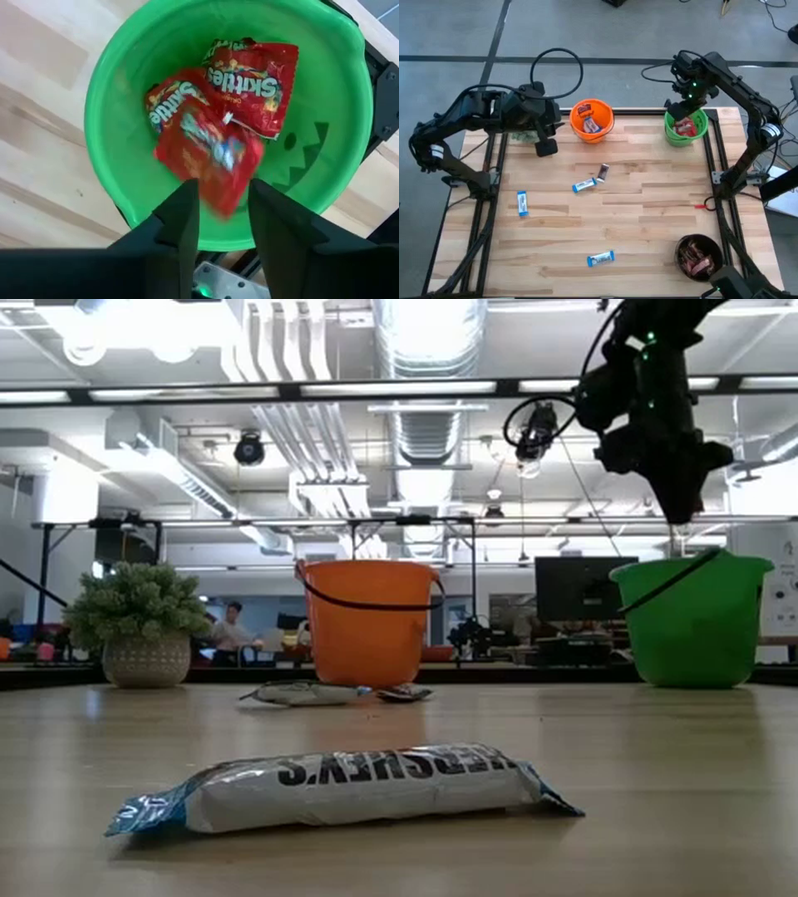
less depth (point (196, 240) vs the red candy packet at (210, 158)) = point (196, 240)
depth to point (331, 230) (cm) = 6
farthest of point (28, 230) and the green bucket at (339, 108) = point (28, 230)
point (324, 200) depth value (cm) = 18
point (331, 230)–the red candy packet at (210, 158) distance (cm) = 13
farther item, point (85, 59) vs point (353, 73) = point (85, 59)
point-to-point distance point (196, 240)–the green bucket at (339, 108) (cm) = 14
